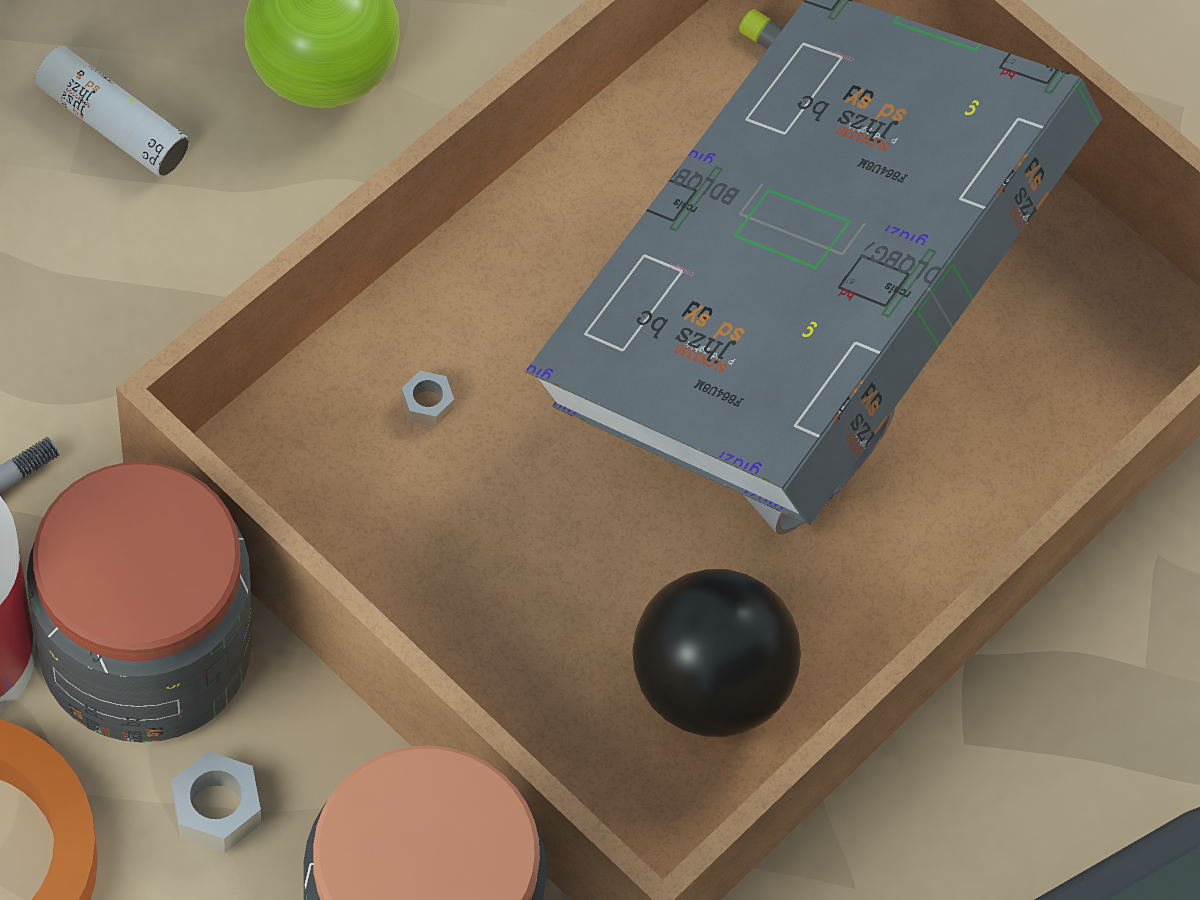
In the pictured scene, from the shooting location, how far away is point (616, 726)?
1.477 m

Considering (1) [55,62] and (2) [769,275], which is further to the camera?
(1) [55,62]

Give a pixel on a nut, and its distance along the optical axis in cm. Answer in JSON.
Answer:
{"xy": [431, 385], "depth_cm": 153.1}

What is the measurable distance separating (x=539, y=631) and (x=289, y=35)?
275 mm

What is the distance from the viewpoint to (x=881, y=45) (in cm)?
148.5

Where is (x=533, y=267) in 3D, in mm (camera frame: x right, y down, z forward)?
(-28, -78, 1565)

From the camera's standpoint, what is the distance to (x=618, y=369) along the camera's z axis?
144.8 cm

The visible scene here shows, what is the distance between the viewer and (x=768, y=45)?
5.295 ft

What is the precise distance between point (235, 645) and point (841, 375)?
0.257 meters

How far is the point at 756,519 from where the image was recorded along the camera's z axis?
4.991 ft

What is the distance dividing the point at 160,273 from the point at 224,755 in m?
0.220

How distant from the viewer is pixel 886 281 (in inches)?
55.72

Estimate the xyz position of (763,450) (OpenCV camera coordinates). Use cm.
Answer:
(6.2, 0.0, 139.5)

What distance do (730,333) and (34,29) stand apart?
1.208ft

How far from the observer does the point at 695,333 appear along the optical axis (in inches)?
56.76

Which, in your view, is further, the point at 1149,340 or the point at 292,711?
the point at 1149,340

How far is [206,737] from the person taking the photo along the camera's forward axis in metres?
1.465

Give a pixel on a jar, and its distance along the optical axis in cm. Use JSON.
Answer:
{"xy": [141, 602], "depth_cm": 138.6}
